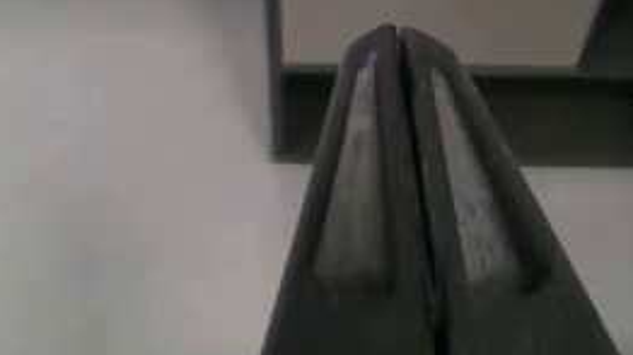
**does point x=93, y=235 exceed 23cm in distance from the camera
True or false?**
true

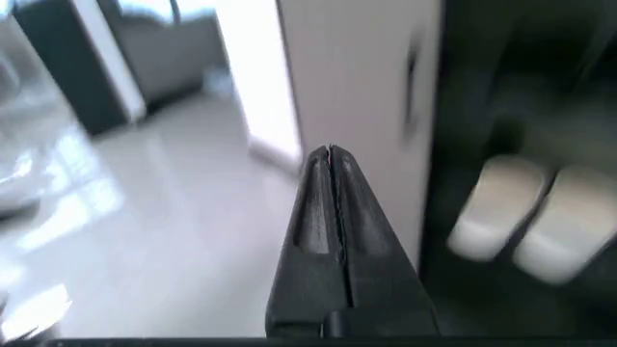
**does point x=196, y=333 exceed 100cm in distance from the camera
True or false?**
false

